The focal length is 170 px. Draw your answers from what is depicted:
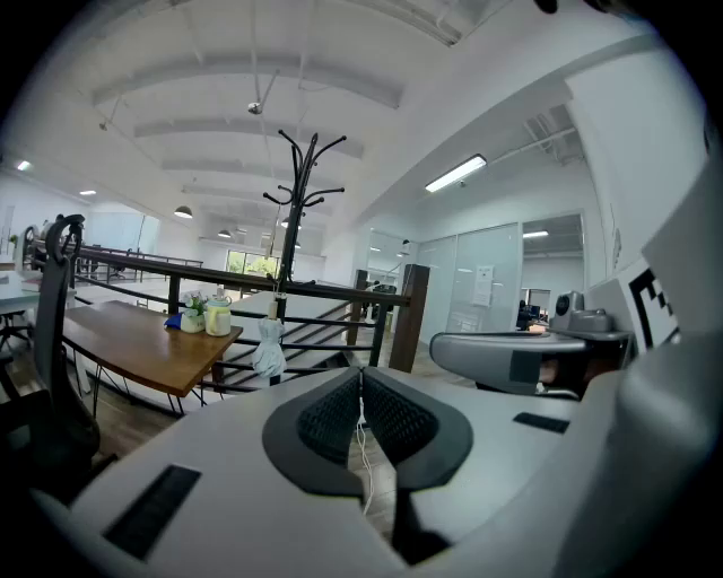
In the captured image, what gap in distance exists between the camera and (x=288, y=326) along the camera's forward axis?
7.706 feet

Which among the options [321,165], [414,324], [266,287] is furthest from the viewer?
[321,165]

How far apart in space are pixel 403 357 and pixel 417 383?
1.399 metres

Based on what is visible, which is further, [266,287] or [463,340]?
[266,287]

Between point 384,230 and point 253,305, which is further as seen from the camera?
point 384,230

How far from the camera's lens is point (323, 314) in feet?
8.066

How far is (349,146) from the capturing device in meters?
2.856

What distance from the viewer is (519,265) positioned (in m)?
1.959

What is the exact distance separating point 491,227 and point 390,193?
6.027 ft

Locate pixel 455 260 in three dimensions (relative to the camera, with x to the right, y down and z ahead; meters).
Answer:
(1.896, -0.543, 3.131)

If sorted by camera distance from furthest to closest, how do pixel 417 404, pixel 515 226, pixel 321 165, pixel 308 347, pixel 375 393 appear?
1. pixel 321 165
2. pixel 515 226
3. pixel 308 347
4. pixel 375 393
5. pixel 417 404

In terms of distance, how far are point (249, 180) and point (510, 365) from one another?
18.496ft

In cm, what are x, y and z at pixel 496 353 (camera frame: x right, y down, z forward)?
(8.0, 3.9, 8.2)

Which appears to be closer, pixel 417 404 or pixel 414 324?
pixel 417 404

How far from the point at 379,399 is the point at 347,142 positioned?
3.980 metres

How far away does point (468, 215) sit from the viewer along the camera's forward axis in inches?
108.85

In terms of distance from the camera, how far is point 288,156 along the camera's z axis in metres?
3.083

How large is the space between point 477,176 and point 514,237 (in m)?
1.237

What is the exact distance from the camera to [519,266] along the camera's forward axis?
195.8 centimetres

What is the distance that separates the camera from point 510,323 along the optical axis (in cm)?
203.4

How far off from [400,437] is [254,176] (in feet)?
17.805

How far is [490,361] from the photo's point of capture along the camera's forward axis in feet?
0.275

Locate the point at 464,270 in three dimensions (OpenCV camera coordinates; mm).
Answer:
(1959, -321, 2920)
